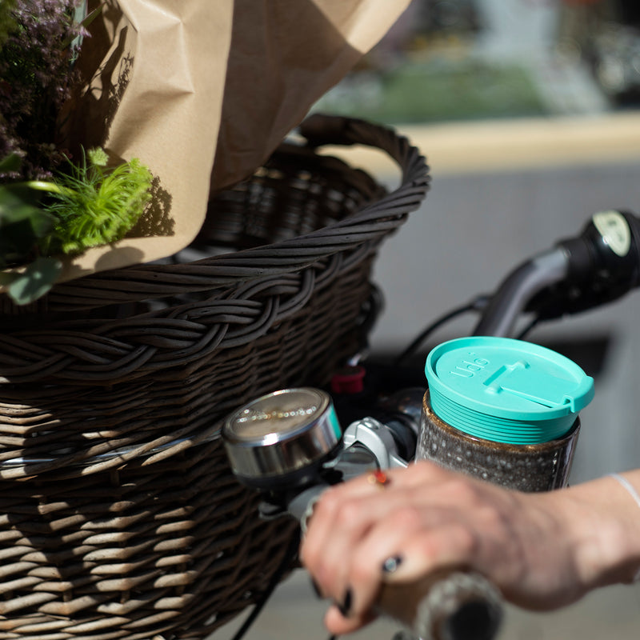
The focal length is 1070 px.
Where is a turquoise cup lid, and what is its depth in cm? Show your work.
Pixel: (506, 389)
Opposite edges: (426, 376), (590, 402)
Span in the image = √((590 - 426)² + (402 - 376)²) = 166 px
True span ≈ 9.1 cm
Depth = focal length × true span / span in the image = 1070 × 9.1 / 166 = 58.7 cm
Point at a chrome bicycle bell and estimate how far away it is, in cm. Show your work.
Pixel: (281, 437)
Opposite edges: (230, 461), (334, 413)
Span in the image = √((334 - 230)² + (461 - 413)²) = 115 px
True span ≈ 5.9 cm
Depth = focal length × true span / span in the image = 1070 × 5.9 / 115 = 54.9 cm
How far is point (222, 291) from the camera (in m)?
0.613
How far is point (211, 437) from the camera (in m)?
0.651
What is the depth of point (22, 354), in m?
0.576
